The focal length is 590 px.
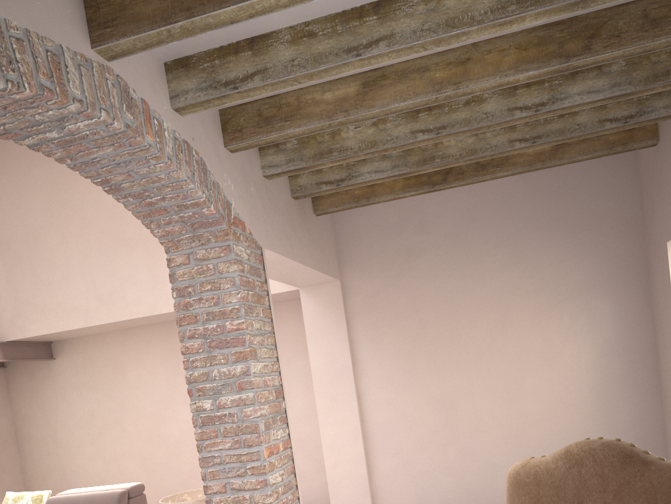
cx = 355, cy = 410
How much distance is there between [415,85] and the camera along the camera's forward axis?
2890 mm

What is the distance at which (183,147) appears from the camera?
2.71m

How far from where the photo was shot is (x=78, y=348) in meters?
6.81

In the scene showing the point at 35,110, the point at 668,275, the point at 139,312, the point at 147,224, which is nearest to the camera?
the point at 35,110

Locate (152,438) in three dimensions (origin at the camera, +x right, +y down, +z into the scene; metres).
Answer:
(-2.30, 0.31, 6.72)

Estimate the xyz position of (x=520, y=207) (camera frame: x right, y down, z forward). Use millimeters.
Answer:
(1375, -1697, 4950)

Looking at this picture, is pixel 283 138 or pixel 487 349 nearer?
pixel 283 138

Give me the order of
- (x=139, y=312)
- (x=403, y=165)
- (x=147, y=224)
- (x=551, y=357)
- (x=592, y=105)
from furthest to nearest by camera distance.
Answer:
1. (x=139, y=312)
2. (x=551, y=357)
3. (x=403, y=165)
4. (x=592, y=105)
5. (x=147, y=224)

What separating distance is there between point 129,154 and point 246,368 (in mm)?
1146

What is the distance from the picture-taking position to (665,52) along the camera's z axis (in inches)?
122

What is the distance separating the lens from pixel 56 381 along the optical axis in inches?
273

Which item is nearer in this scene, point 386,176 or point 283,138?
point 283,138

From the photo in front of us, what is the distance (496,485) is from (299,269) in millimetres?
2522

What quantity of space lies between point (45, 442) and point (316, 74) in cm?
602

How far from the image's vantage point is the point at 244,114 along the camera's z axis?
3096 millimetres

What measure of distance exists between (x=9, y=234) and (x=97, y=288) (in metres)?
1.15

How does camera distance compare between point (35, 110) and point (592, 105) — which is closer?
point (35, 110)

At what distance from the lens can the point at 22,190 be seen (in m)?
5.99

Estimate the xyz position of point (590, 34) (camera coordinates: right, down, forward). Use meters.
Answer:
(1.06, -1.71, 2.70)

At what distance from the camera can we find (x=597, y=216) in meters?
4.82

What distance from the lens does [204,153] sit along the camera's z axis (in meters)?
2.90

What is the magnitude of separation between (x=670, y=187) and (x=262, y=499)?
3.38m

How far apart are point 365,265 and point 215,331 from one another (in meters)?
2.43
